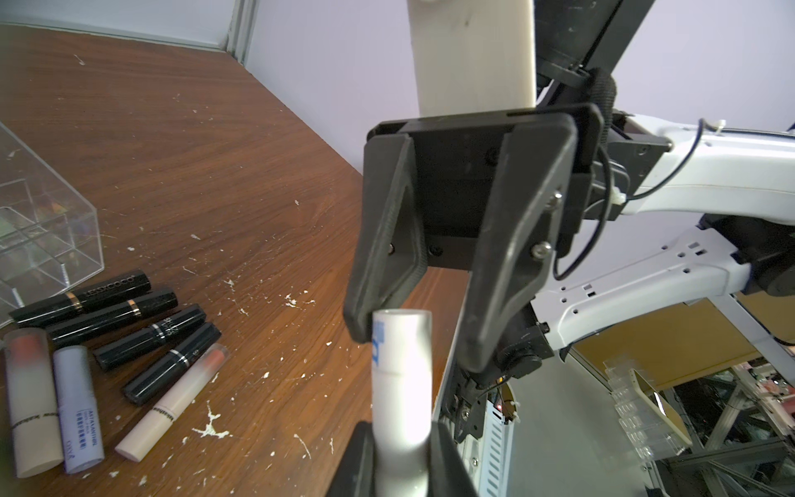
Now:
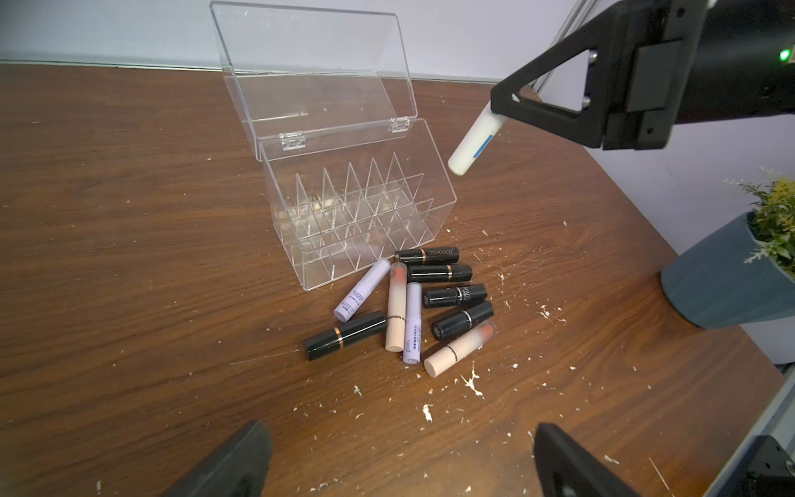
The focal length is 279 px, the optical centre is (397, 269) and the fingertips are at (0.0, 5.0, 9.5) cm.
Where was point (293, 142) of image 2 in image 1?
out of view
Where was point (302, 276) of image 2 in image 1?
out of view
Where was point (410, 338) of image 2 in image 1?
[72, 435]
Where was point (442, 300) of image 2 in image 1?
[131, 350]
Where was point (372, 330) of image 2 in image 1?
out of view
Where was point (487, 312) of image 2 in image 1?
[210, 336]
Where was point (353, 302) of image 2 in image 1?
out of view
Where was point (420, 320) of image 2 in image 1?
[94, 397]
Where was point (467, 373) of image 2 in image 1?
[201, 420]
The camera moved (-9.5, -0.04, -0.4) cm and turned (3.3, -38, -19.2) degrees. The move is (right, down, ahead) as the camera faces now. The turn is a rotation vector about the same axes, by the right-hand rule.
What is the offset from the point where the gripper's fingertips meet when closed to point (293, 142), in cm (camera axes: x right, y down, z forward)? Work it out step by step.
Match in image 1: out of view, so can't triangulate
Depth by eye: about 25.8 cm
Right of the camera: about -9.6 cm
Down from the camera: about -11.0 cm
From the fingertips = (right, down, depth) - fingertips = (-9.6, -11.0, 25.8) - (0.0, 5.0, 9.5) = (-9.6, -16.0, 16.3) cm
Between the fingers? no
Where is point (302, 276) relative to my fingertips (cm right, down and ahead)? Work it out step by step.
Match in image 1: out of view, so can't triangulate
Depth by eye: about 28.1 cm
Right of the camera = (x - centre x) * depth / focal length = (302 - 397) * 28.1 / 279 = -9.6 cm
Down from the camera = (y - centre y) * depth / focal length = (276 - 269) * 28.1 / 279 = 0.7 cm
From the fingertips = (right, down, depth) - fingertips = (-9.6, 0.7, 28.1) - (0.0, 5.0, 9.5) = (-9.6, -4.3, 18.6) cm
Between the fingers? no
